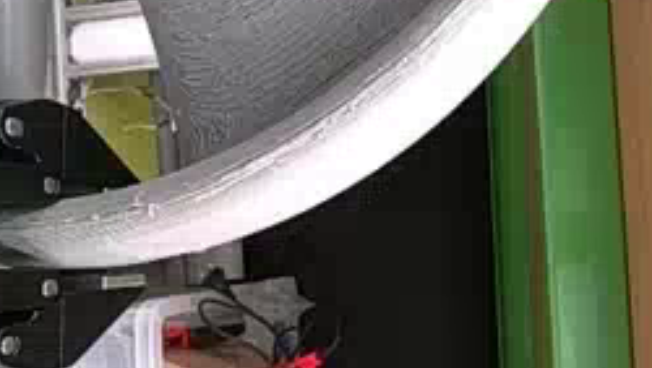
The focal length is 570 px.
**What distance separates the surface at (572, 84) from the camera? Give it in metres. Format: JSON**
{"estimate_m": 0.438}

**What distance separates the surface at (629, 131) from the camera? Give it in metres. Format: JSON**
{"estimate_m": 0.394}

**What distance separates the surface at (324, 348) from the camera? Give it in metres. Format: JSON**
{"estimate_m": 1.249}

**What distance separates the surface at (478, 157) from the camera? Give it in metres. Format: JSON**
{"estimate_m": 1.223}

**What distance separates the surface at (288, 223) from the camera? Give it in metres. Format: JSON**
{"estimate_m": 1.303}

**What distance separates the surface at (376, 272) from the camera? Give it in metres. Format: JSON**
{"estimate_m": 1.240}

